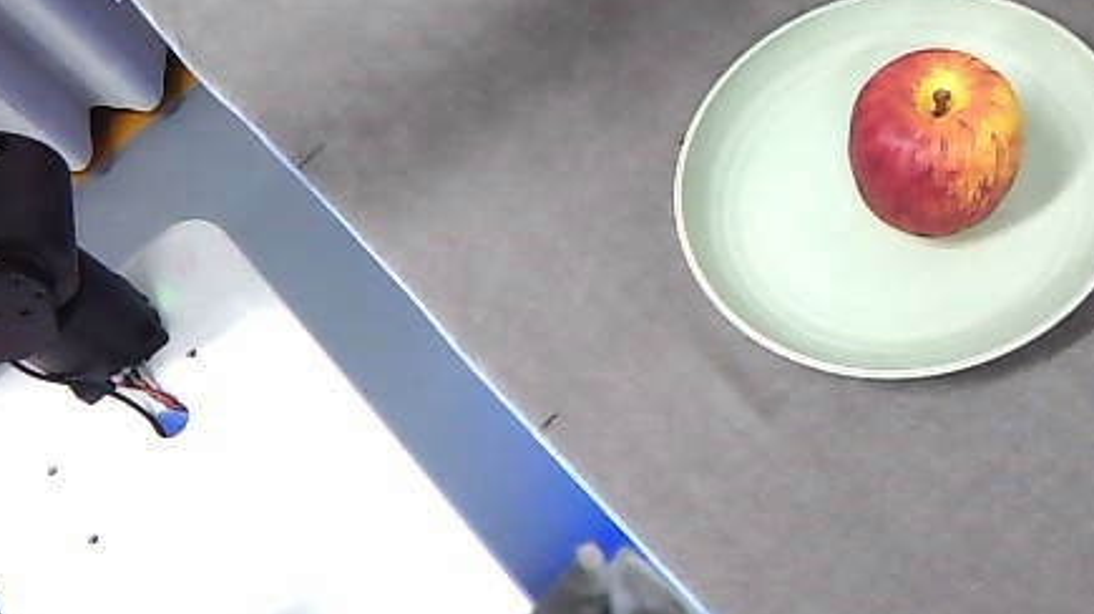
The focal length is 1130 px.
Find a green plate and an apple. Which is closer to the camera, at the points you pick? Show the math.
Green plate: pixel (836, 290), depth: about 51.2 cm
Apple: pixel (936, 122), depth: about 45.5 cm
Comparison: 45.5 < 51.2
Closer: apple
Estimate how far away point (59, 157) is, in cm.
48.9
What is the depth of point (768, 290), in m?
0.522
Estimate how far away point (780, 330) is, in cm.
51.0
